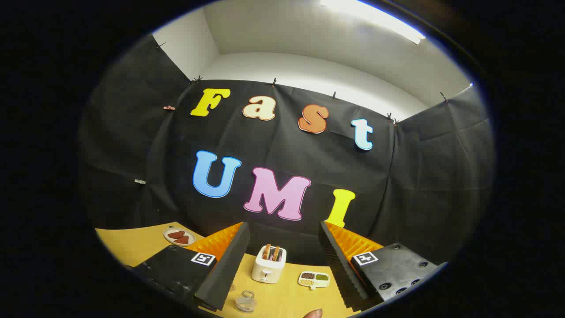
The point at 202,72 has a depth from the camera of one thousand one hundred forty-eight millimetres.
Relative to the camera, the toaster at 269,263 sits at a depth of four hundred forty millimetres.
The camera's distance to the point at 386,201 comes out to eight hundred one millimetres.
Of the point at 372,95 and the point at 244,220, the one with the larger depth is the point at 372,95.
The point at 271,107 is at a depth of nine hundred fifty-three millimetres.
